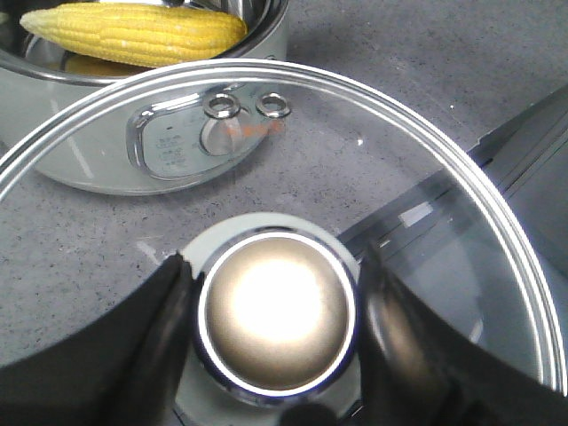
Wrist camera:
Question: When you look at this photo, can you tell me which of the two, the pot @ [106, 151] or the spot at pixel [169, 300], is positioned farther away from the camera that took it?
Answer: pot @ [106, 151]

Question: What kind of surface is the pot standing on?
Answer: The pot is standing on a flat, speckled grey surface.

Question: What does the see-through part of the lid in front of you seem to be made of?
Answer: Clear glass

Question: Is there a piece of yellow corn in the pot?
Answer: Yes, there is

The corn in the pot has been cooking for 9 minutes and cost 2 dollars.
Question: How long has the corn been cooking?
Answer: 9 minutes

